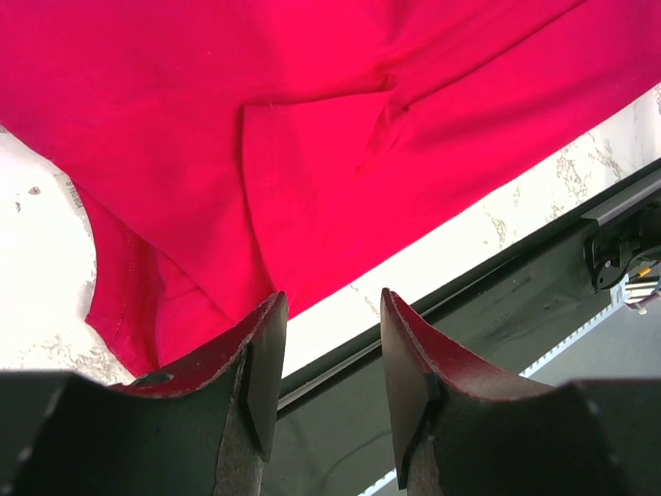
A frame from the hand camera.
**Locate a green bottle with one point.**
Not in frame

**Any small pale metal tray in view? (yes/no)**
No

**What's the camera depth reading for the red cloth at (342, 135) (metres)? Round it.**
0.28

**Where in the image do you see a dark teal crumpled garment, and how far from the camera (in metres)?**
No dark teal crumpled garment visible

